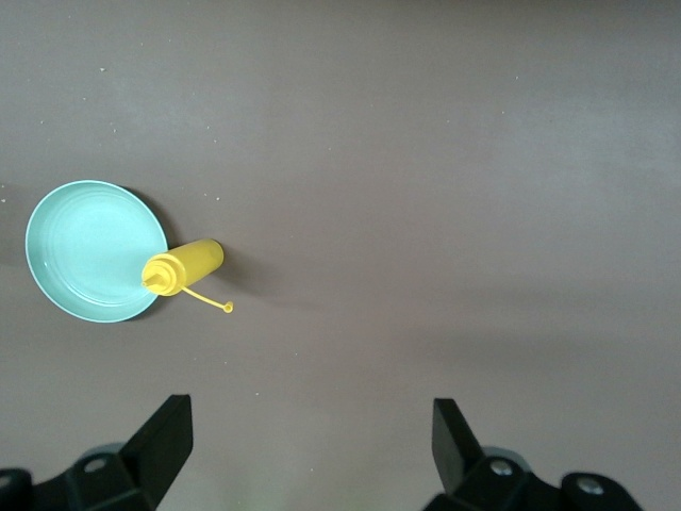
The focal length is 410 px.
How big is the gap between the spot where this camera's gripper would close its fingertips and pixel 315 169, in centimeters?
43.3

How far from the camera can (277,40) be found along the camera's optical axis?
20.90 inches

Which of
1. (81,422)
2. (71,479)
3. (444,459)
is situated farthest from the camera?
(81,422)

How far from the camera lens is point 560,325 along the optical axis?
0.58 metres

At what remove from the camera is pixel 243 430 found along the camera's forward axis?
0.63 metres

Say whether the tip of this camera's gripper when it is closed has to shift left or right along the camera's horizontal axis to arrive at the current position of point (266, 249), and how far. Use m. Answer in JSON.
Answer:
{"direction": "left", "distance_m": 0.096}

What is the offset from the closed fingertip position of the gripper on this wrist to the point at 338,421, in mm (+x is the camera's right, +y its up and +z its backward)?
(4, -188, -458)

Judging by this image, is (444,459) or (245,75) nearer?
(444,459)

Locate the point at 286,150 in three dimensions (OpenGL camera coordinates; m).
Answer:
(-0.076, 0.144, -0.555)

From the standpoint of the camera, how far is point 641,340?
1.919 ft

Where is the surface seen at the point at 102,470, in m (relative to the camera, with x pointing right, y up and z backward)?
(-0.061, -0.054, -0.104)

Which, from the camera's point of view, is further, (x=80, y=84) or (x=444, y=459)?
(x=80, y=84)

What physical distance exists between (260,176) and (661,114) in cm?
53.4

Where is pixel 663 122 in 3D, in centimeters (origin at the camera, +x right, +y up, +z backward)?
(41.9, 17.6, -53.4)

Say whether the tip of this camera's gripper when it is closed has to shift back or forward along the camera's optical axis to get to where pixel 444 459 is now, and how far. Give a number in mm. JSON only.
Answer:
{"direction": "back", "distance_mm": 33}

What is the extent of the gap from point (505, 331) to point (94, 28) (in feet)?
2.28

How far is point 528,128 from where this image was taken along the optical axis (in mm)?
540

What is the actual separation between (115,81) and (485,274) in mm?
568

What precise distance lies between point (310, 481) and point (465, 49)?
664 mm

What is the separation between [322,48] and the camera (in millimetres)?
531

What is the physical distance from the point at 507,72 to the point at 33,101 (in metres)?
0.63

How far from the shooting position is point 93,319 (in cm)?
58.1

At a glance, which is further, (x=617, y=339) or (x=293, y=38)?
(x=617, y=339)

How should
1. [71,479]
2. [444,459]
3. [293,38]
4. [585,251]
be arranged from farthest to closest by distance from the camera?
[585,251] → [293,38] → [444,459] → [71,479]

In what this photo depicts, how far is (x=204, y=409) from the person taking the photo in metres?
0.63

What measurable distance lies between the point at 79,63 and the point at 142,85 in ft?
0.29

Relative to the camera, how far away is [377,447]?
0.63m
